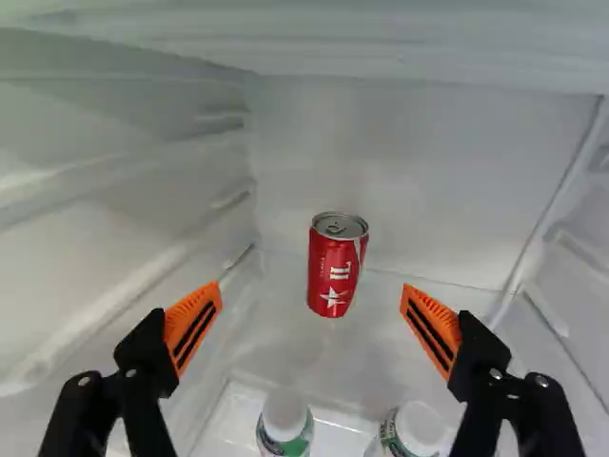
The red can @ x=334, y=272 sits 21.2 cm from the camera.
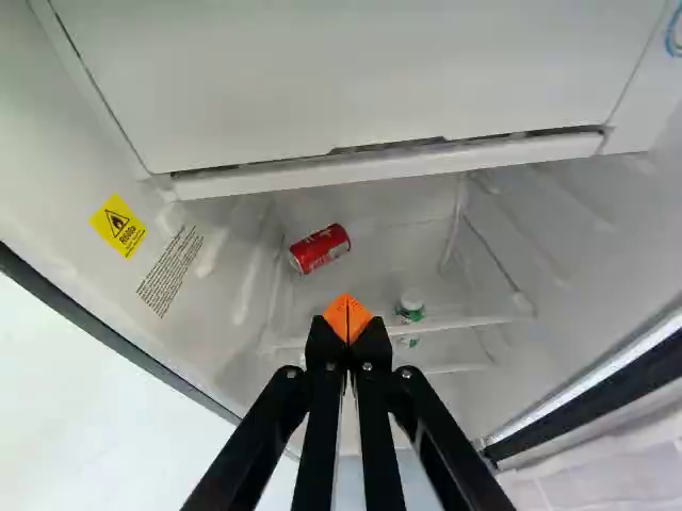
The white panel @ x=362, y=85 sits 15.1 cm from the camera.
